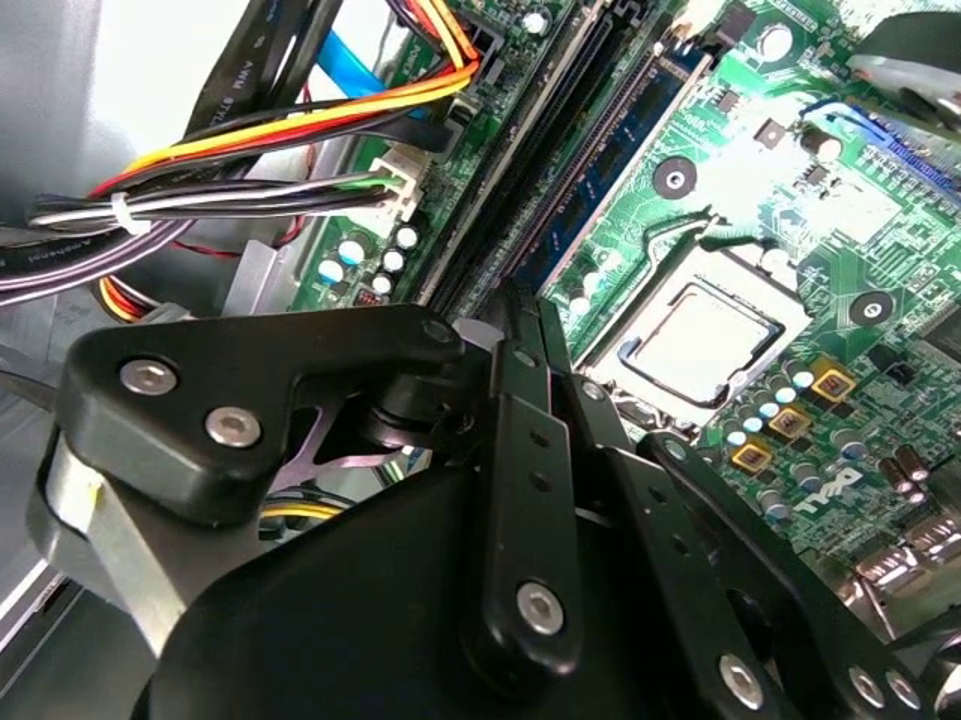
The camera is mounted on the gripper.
Q1. 40 millimeters of clearance, enough for the silver processor socket?
A1. No.

Q2. Estimate the distance from the camera to the silver processor socket. In mm, please.
A2. Approximately 181 millimeters.

